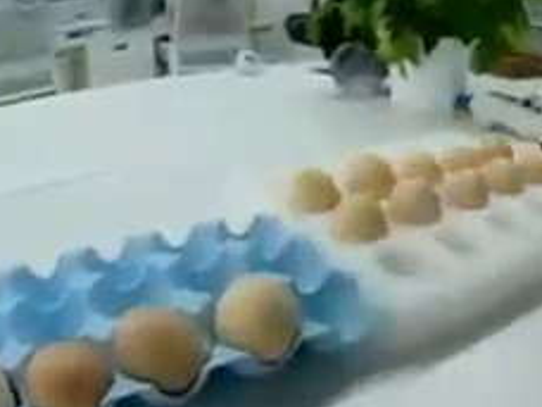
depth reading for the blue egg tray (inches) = 10
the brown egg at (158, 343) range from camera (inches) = 8
